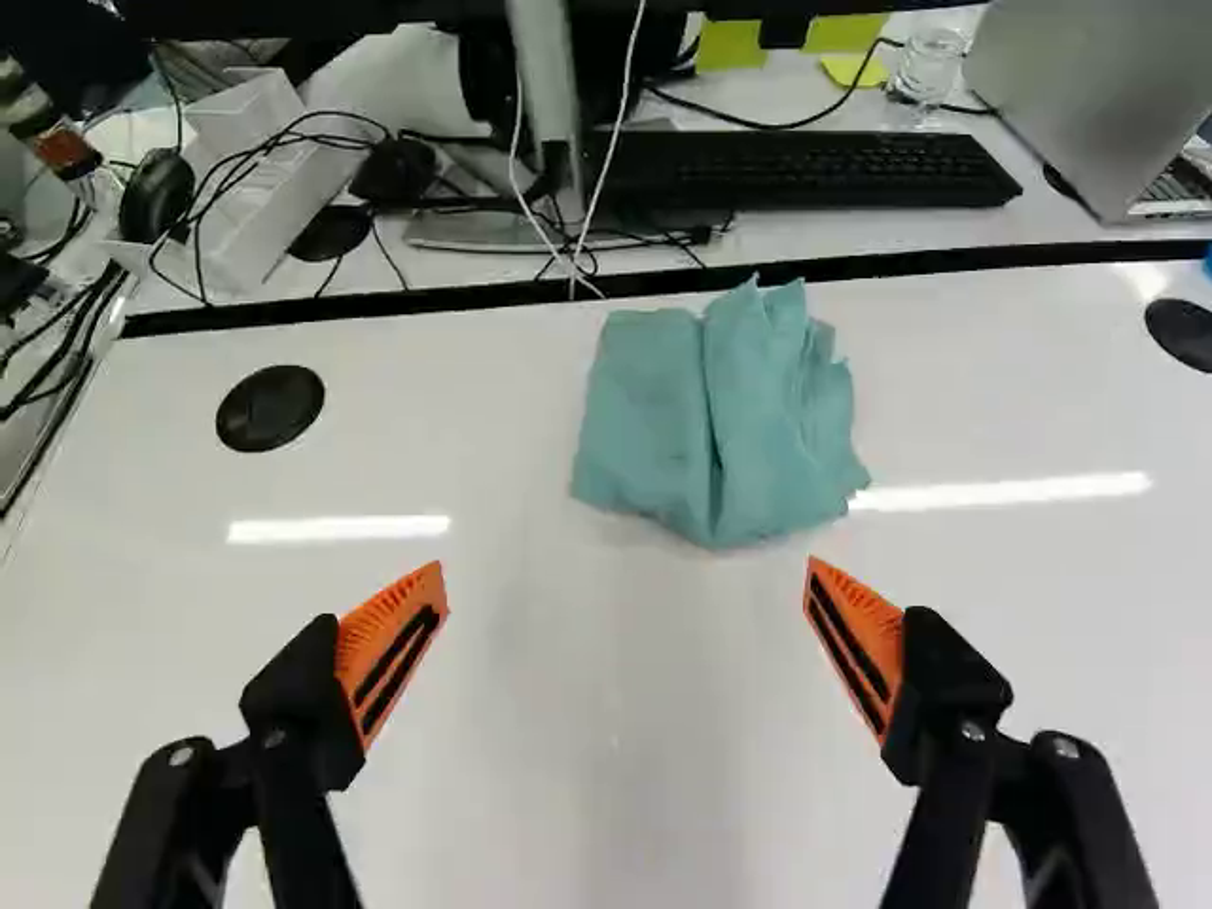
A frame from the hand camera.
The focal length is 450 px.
Operator: Width of the green towel please. Reply in plain English.
Robot: 21.8cm, roughly.
Operator: please estimate depth for the keyboard at (663, 171)
Reply in plain English.
Robot: Around 45.0cm.
Operator: From this vantage point, how far off is the green towel? Reply in plain English.
Robot: It's roughly 33.2cm from the lens.
Operator: Q: distance between the grey laptop at (1101, 84) and the green towel at (722, 411)? Reply in plain English.
Robot: About 52.2cm, straight-line.
